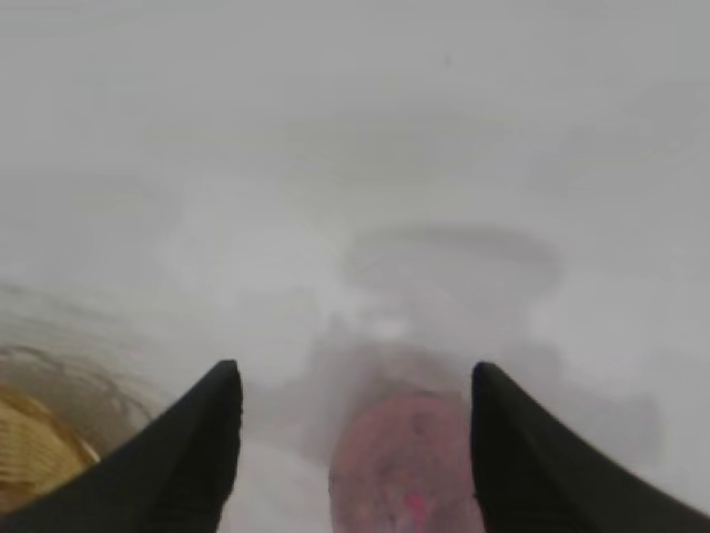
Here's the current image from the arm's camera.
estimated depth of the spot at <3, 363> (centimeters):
28.7
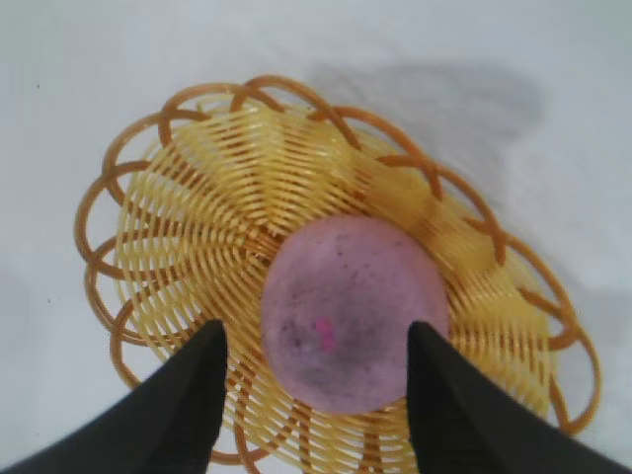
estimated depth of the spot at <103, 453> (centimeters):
6.9
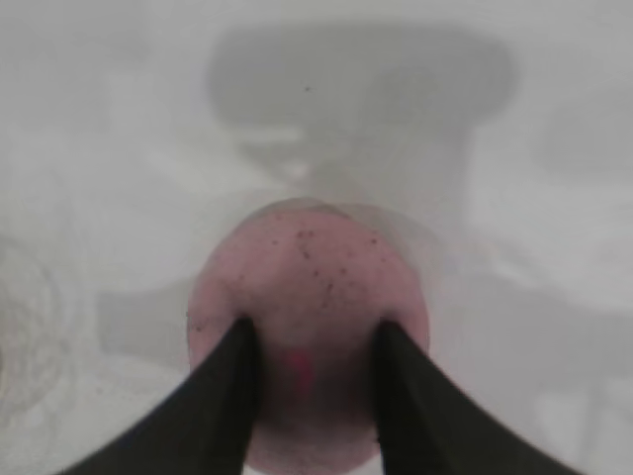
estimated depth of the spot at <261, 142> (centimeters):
17.0
